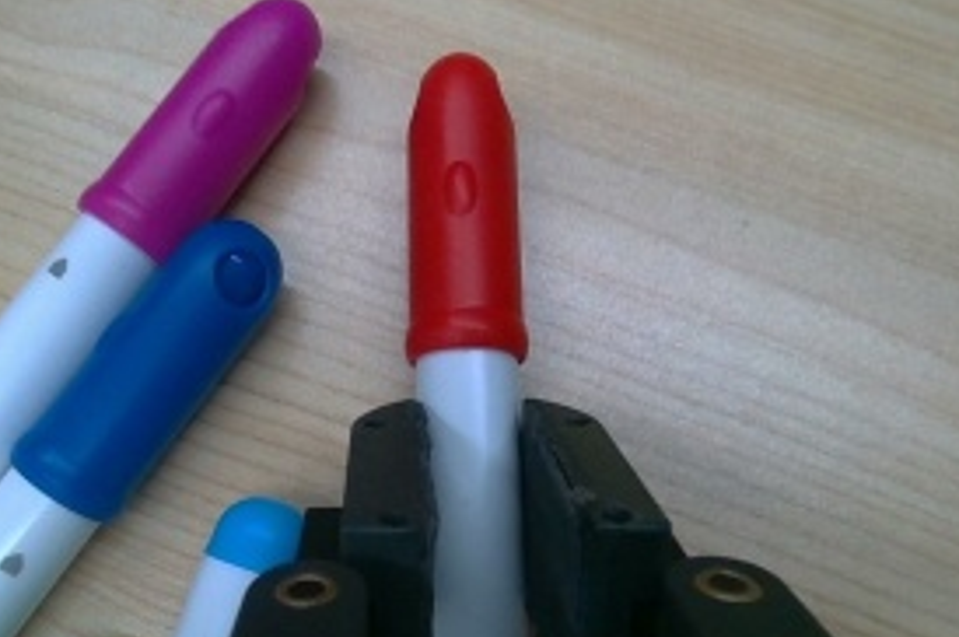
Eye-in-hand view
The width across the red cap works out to 1.3 cm.
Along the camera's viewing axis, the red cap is 9.1 cm out.
